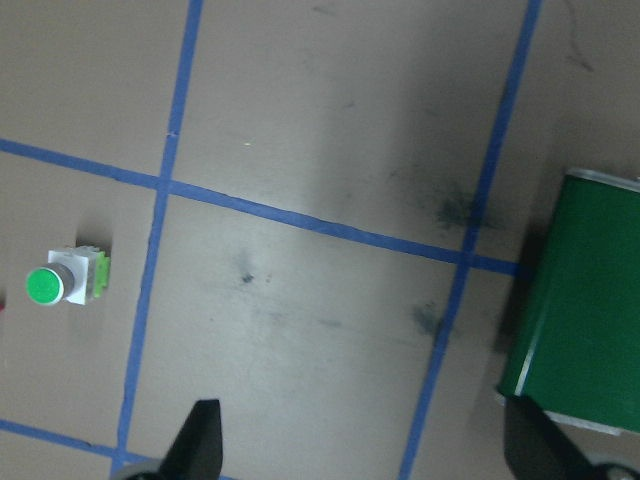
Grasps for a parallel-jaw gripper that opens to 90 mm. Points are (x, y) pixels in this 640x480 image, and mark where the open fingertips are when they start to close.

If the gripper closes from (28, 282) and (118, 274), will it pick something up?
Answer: Yes

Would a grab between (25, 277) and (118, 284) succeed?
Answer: Yes

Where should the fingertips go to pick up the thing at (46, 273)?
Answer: [[27, 272], [115, 282]]

